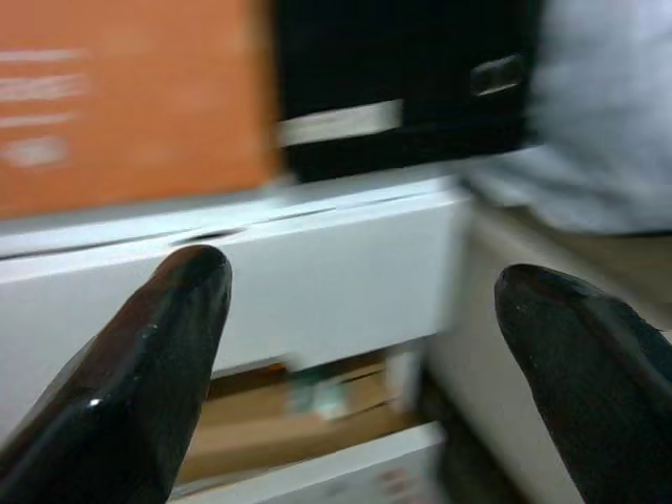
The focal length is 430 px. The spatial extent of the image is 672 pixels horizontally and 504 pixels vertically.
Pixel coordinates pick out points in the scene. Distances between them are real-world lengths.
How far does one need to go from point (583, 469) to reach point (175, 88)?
0.271 meters

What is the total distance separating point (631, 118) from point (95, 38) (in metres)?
0.377

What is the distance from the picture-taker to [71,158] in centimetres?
26.3

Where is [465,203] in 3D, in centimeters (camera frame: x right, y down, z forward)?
(12.2, -4.7, 40.7)

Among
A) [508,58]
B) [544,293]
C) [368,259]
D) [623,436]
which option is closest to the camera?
[623,436]

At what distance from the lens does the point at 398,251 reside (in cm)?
36.3

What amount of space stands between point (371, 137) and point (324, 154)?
0.116 ft

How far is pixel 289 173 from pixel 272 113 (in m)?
0.043

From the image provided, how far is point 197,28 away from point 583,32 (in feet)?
1.037

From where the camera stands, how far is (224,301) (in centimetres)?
9.8

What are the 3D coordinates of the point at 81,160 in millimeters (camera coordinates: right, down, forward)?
(-160, -57, 266)

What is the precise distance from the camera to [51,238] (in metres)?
0.293

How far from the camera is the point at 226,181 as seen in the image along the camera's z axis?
299 mm

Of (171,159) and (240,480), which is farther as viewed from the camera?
(240,480)

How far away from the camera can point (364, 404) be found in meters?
0.518

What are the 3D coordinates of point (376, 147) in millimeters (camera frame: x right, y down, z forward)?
(28, -76, 310)

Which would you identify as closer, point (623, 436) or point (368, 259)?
point (623, 436)

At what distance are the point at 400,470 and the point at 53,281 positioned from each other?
429 mm

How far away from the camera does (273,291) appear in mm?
342

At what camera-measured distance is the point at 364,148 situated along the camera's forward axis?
308 mm

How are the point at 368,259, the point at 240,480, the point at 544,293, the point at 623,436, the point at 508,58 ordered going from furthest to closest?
the point at 240,480 > the point at 368,259 > the point at 508,58 > the point at 544,293 > the point at 623,436

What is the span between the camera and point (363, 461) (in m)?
0.487

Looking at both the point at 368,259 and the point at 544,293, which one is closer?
the point at 544,293
